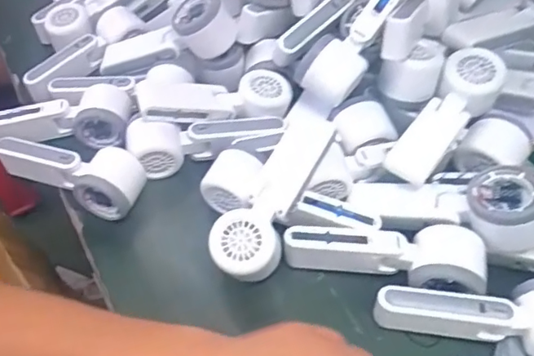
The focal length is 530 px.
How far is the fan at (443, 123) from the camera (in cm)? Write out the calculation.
Edge pixels: (489, 50), (406, 181)
Actual span ≈ 15.2 cm
Span in pixels = sqrt((489 - 406)^2 + (181 - 50)^2) = 155 px
Depth = focal length * actual span / span in pixels = 530 * 15.2 / 155 = 52.0 cm
